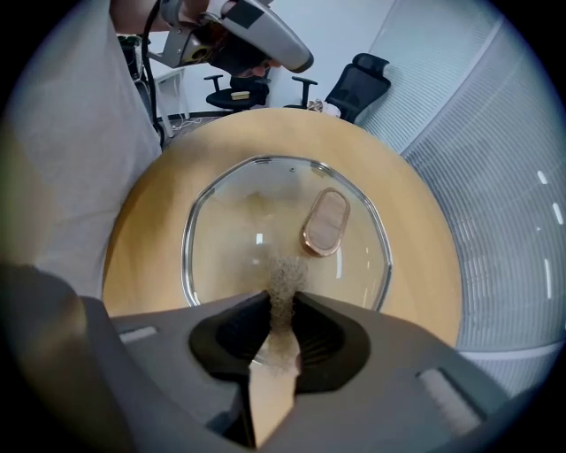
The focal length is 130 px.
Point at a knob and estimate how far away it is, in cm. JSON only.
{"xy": [324, 221], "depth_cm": 11.3}
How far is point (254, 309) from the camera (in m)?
0.076
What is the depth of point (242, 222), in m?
0.169
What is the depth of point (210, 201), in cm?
17.2
